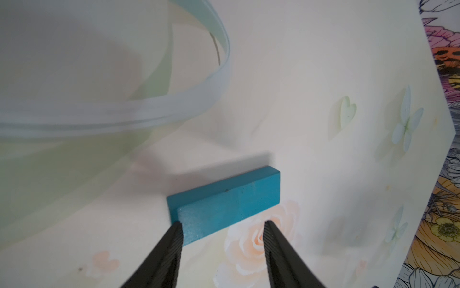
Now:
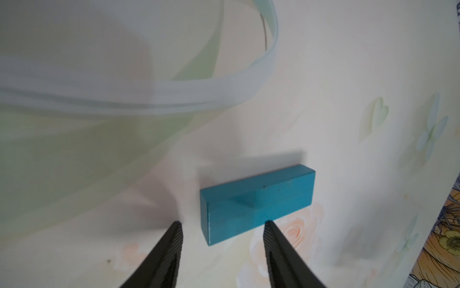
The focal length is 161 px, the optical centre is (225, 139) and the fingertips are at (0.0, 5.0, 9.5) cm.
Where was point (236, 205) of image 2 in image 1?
[201, 208]
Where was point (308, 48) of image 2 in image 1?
[263, 58]
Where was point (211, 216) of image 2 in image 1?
[180, 220]
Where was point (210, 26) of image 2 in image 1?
[161, 47]
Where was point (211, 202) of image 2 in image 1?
[178, 208]
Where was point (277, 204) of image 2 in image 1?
[243, 205]
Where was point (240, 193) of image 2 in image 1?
[205, 198]
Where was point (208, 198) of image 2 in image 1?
[175, 204]
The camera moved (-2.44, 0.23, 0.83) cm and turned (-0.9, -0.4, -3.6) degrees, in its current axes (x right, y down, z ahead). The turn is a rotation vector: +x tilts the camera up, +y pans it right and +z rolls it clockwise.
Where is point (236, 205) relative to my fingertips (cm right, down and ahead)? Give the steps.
In image 1: (201, 208)
Lens distortion: small
Corrected for the turn = (201, 208) rotated by (0.9, 0.4, 3.6) degrees = (198, 203)
Disparity in x = 198 − 236 = -38 px
Pixels from centre = 198 − 225 = -27 px
Depth = (focal length × move right − pixels from centre × move ahead) ÷ disparity = (161 × (-2.44) − (-27) × 0.83) ÷ (-38) = (-392.84 − (-22.41)) ÷ (-38) = -370.43 ÷ (-38) = 9.7 cm
Right of the camera ≈ 0.6 cm
Down from the camera ≈ 3.7 cm
Offset = (right, down, depth) − fingertips = (0.6, 3.7, 9.7) − (0.0, 5.0, 9.5) = (0.6, -1.3, 0.2) cm
If I closed now, would that point be between the fingertips? maybe
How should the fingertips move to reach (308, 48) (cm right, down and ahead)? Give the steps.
In image 1: (263, 58)
Lens distortion: small
Corrected for the turn = (263, 58) rotated by (0.9, 0.4, 3.6) degrees = (270, 57)
Disparity in x = 270 − 308 = -38 px
Pixels from centre = 270 − 225 = 45 px
Depth = (focal length × move right − pixels from centre × move ahead) ÷ disparity = (161 × (-2.44) − 45 × 0.83) ÷ (-38) = (-392.84 − 37.35) ÷ (-38) = -430.19 ÷ (-38) = 11.3 cm
Right of the camera ≈ 5.8 cm
Down from the camera ≈ -6.0 cm
Offset = (right, down, depth) − fingertips = (5.8, -6.0, 11.3) − (0.0, 5.0, 9.5) = (5.8, -11.0, 1.8) cm
If I closed now, would that point be between the fingertips? no
